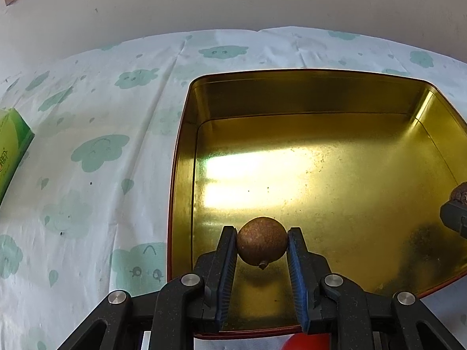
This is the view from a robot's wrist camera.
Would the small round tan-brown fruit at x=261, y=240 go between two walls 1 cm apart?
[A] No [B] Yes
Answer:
[A]
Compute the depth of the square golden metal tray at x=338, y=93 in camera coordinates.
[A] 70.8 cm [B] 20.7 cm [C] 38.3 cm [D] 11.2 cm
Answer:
[B]
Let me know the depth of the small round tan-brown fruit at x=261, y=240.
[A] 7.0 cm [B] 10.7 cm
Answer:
[B]
